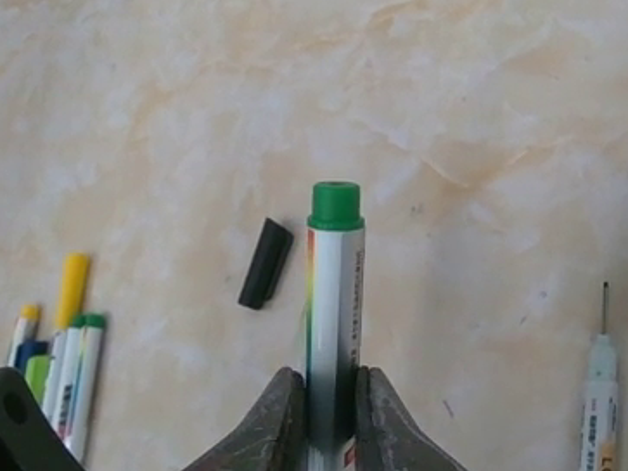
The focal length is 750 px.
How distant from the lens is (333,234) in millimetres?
134

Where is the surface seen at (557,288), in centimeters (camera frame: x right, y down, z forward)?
(9.0, 2.0, 27.0)

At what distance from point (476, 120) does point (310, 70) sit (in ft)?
0.313

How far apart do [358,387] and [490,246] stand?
17.1 centimetres

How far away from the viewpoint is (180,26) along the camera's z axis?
0.430 metres

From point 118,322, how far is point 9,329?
9.2 cm

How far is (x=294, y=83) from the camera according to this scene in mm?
370

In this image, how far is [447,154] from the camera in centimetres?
31.2

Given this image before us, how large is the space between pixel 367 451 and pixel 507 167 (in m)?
0.207

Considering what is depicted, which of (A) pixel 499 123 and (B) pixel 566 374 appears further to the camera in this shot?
(A) pixel 499 123

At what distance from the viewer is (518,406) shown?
26.6cm

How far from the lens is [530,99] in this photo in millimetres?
298

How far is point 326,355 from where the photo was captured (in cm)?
13.9

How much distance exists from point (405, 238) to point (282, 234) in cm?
5.9

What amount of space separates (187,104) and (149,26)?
6.8 centimetres

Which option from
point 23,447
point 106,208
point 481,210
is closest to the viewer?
point 23,447

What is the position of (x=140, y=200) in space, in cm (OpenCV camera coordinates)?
(-9.2, -1.8, 41.0)

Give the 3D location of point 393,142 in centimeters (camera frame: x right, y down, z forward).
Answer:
(3.5, -4.0, 32.8)

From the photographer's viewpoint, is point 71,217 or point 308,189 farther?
point 71,217

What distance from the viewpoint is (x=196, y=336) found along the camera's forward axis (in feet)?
1.188

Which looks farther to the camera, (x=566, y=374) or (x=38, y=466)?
(x=566, y=374)

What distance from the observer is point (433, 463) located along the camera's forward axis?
9.4 cm

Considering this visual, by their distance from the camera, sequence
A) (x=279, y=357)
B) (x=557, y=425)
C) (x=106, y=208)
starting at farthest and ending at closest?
(x=106, y=208) > (x=279, y=357) > (x=557, y=425)
